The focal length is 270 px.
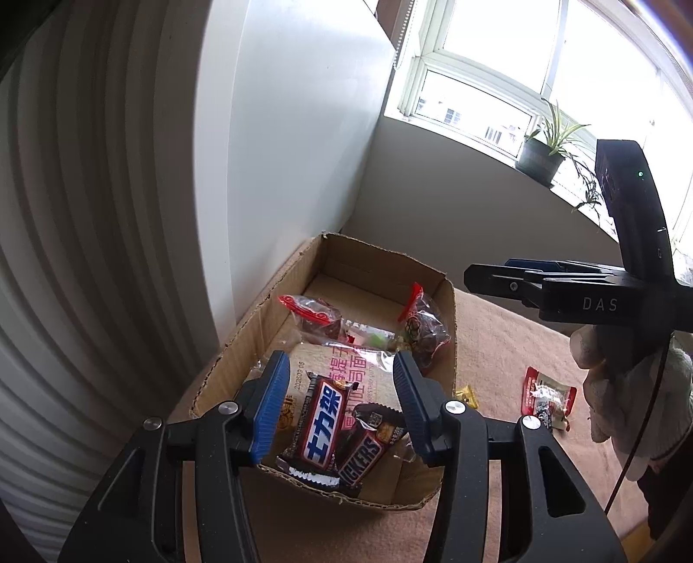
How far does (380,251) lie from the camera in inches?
12.29

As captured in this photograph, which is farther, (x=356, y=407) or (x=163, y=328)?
(x=163, y=328)

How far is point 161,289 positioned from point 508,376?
40.9 cm

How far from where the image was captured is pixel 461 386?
261 mm

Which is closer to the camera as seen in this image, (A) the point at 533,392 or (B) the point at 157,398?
(A) the point at 533,392

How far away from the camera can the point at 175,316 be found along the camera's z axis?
0.236 m

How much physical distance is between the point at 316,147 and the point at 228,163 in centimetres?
18.8

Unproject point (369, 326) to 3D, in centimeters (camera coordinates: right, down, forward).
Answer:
(3.1, 4.3, 29.3)

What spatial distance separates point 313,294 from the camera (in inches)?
12.28

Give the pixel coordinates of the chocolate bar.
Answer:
[319,426]

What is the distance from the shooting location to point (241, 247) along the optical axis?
236 millimetres

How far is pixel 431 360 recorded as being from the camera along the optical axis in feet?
0.790

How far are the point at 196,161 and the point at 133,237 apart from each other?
12.7 centimetres

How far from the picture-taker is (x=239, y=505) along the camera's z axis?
0.042 m

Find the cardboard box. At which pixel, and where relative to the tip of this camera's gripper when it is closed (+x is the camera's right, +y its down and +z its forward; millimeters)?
(448, 312), offset (114, -9, 136)

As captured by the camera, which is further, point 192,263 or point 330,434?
point 192,263

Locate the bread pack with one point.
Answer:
(368, 372)

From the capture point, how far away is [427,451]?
0.064 m

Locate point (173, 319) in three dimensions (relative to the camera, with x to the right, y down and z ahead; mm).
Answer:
(-178, 33, 241)

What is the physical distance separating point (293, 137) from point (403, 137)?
0.514 m
